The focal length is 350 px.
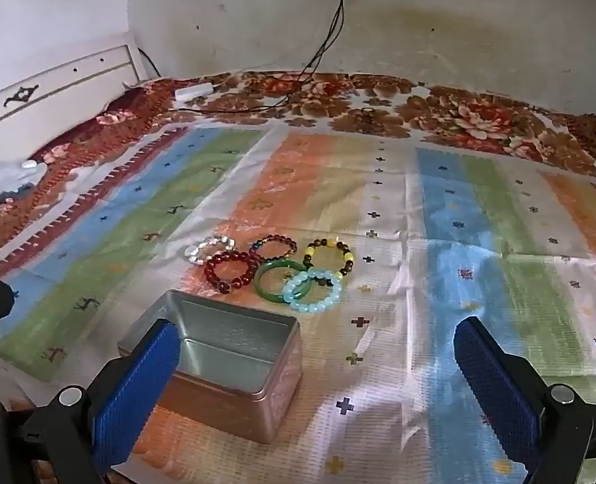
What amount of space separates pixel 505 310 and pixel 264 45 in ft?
3.819

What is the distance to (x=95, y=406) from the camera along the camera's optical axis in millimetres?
66

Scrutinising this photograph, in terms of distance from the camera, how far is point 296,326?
0.286 m

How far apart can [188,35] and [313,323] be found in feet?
4.222

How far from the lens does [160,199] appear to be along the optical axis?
0.610m

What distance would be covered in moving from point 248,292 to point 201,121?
0.711 metres

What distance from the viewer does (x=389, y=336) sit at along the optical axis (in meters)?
0.355

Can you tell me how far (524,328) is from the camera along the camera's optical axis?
348mm

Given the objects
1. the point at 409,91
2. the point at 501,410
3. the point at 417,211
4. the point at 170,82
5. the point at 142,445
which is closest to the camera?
the point at 501,410

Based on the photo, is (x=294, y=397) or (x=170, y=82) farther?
(x=170, y=82)

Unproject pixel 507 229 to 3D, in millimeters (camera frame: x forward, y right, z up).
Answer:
(515, 358, 19)

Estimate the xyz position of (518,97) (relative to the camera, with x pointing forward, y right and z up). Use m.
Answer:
(0.948, 0.762, 0.502)

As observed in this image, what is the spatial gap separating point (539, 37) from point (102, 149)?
1419 mm

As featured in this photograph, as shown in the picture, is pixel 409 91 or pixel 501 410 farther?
pixel 409 91

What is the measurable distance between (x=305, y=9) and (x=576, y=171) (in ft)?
3.359

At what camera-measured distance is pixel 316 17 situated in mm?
1005

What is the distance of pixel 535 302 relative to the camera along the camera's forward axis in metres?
0.381

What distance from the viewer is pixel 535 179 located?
68.2 cm

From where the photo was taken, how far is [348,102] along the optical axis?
101.3 cm

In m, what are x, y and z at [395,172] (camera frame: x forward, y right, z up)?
(0.683, 0.201, 0.143)

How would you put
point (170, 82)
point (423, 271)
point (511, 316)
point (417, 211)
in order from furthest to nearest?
1. point (170, 82)
2. point (417, 211)
3. point (423, 271)
4. point (511, 316)

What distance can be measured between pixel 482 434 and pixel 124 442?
29.2cm
